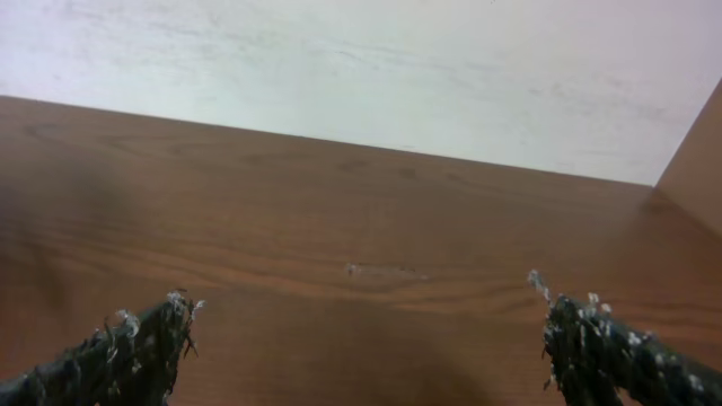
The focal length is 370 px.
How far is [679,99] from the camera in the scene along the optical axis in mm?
577

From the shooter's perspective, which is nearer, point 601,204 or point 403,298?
point 403,298

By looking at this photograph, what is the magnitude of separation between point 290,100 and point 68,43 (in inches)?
13.26

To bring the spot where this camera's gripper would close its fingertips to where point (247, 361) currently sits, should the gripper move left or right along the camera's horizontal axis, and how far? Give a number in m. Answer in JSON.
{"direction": "left", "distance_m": 0.079}

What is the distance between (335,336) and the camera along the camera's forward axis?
291 millimetres

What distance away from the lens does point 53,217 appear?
359mm

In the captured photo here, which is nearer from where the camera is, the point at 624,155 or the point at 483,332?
the point at 483,332

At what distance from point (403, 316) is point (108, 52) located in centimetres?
57.5

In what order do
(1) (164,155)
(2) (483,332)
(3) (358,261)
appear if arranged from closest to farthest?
(2) (483,332) → (3) (358,261) → (1) (164,155)

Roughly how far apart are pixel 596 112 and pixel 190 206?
0.620 m

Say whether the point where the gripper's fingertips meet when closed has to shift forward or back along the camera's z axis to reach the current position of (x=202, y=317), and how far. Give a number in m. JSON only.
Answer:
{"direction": "forward", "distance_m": 0.192}

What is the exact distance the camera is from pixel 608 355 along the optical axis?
7.1cm

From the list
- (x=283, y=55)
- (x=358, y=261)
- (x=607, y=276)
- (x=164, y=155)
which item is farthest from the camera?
(x=283, y=55)

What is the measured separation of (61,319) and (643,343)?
0.343 metres

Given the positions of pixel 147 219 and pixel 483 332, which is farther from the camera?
pixel 147 219

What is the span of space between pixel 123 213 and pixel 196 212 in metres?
0.072

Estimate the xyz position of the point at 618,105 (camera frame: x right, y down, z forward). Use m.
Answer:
(0.420, -0.153, 0.583)

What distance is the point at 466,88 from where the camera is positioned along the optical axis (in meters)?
0.571

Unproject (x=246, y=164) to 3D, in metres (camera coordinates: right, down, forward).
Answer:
(-0.154, -0.051, 0.509)

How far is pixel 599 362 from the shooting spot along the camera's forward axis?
0.245 feet

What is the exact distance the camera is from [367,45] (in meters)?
0.542

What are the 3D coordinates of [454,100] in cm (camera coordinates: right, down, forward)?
(15.3, -15.9, 58.2)

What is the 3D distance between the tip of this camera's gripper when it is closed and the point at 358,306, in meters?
0.233

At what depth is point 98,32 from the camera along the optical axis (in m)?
0.533

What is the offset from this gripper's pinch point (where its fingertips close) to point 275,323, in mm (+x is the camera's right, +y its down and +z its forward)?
(-65, 63, 198)

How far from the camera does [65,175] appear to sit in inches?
16.61

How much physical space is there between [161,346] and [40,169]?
1.569ft
